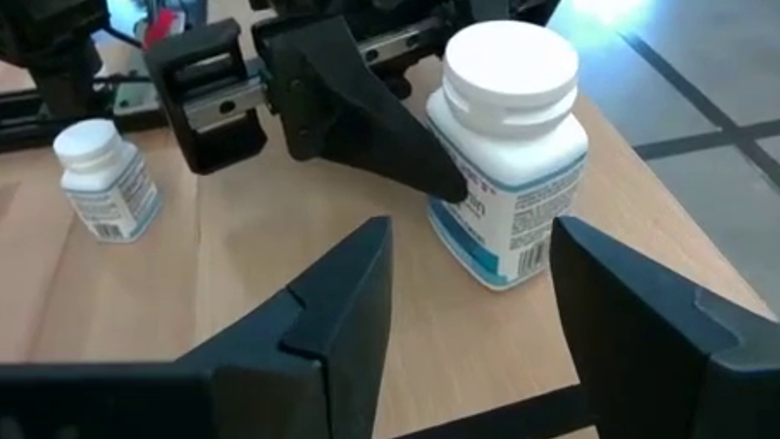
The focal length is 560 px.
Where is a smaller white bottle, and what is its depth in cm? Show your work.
Location: (105, 181)
Opposite edges: (77, 122), (135, 238)
Size in the image = sqrt((135 - 77)**2 + (238 - 122)**2) = 130 px
Physical size ~ 9.1 cm
Depth = focal length * physical size / size in the image = 560 * 9.1 / 130 = 39.2 cm
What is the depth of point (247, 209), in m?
0.235
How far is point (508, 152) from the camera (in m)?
0.165
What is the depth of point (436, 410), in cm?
16.9
